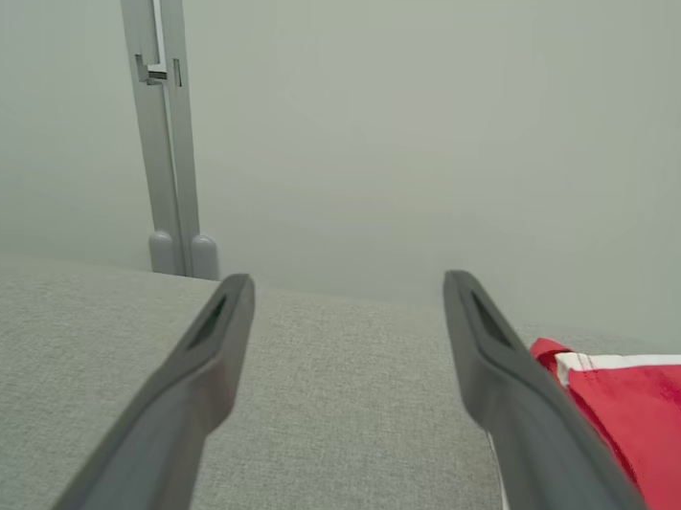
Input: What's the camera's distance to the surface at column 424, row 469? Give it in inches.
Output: 10.6in.
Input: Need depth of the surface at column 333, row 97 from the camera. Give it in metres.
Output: 0.614m.
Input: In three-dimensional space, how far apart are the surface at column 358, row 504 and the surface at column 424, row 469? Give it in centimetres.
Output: 4.5cm.
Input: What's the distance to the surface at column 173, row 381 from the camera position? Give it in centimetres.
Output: 8.0cm.
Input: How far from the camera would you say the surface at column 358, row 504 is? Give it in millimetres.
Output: 246mm.
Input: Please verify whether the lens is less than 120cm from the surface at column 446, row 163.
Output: Yes.
